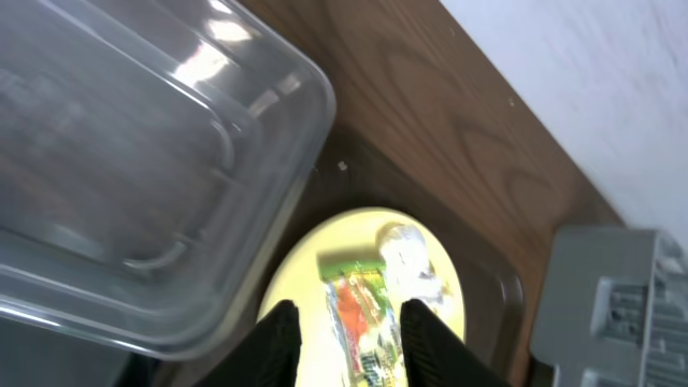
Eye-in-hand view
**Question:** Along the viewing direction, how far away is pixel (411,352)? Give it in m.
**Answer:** 0.081 metres from the camera.

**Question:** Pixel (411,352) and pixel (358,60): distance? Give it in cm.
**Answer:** I get 26.8 centimetres.

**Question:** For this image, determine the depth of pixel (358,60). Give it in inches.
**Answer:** The depth is 11.8 inches.

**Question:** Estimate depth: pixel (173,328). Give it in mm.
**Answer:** Estimated at 127 millimetres.

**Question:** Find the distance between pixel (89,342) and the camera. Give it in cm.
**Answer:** About 18.9 centimetres from the camera.

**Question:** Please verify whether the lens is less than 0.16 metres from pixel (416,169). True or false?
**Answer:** False.

